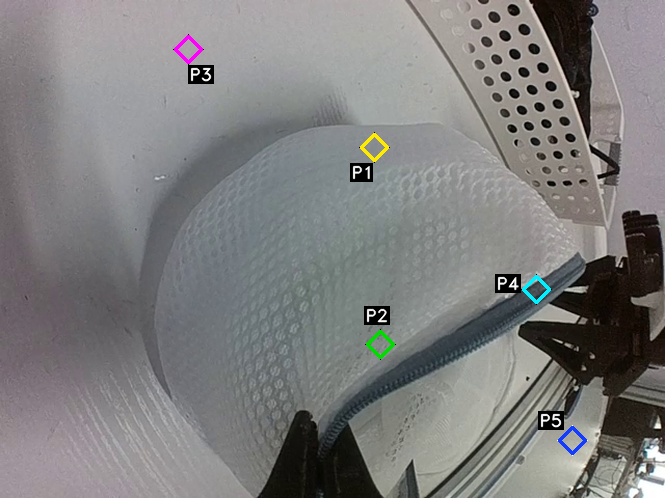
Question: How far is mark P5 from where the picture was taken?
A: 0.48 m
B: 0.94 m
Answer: A: 0.48 m

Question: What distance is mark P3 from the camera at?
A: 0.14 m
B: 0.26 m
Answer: A: 0.14 m

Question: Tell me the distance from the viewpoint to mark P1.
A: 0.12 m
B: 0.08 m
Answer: A: 0.12 m

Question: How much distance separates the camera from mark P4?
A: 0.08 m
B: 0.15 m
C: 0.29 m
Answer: A: 0.08 m

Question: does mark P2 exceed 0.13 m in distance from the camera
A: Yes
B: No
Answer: B: No

